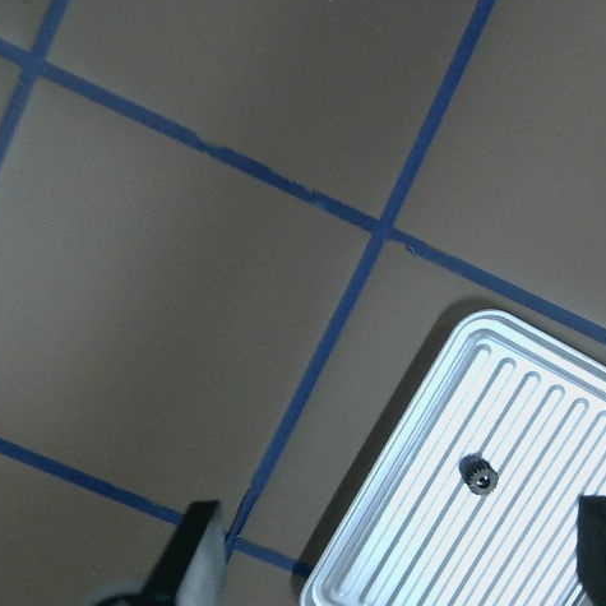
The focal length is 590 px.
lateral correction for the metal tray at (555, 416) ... Right
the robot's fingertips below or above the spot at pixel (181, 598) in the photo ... Above
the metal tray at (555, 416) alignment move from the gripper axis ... 0.13 meters to the right, 0.05 meters down
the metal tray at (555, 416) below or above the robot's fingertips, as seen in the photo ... Above
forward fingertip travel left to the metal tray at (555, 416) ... 0.25 meters
